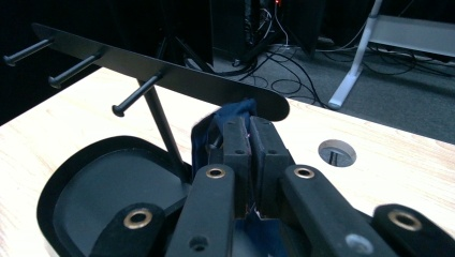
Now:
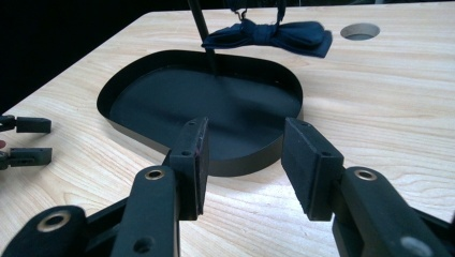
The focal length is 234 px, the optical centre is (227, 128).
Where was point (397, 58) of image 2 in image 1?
[369, 204]
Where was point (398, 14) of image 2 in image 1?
[375, 138]
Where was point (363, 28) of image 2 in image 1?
[340, 144]
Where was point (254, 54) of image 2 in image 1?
hidden
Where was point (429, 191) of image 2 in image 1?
out of view
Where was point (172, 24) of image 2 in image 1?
hidden
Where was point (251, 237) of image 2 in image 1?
out of view
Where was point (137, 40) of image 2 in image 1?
[108, 94]
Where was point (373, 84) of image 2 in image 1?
hidden
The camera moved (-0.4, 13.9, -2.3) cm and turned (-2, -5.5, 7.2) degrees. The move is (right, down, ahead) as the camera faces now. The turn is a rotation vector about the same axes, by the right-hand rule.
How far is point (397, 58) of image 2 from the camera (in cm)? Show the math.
Same point in image 1: (369, 204)
Lens distortion: small
Corrected for the turn = (369, 204) rotated by (2, 5.5, -7.2) degrees = (409, 179)
Parallax in y = 179 - 58 = 121 px
Pixels from centre = 179 - 128 = 51 px
Depth = (focal length × move down - pixels from centre × move ahead) / parallax = (234 × 13.9 - 51 × (-2.3)) / 121 = (3252.6 - (-117.3)) / 121 = 3369.9 / 121 = 27.9 cm
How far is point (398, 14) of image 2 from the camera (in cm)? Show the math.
Same point in image 1: (375, 138)
Lens distortion: small
Corrected for the turn = (375, 138) rotated by (2, 5.5, -7.2) degrees = (408, 109)
Parallax in y = 109 - 14 = 95 px
Pixels from centre = 109 - 128 = -19 px
Depth = (focal length × move down - pixels from centre × move ahead) / parallax = (234 × 13.9 - (-19) × (-2.3)) / 95 = (3252.6 - 43.7) / 95 = 3208.9 / 95 = 33.8 cm
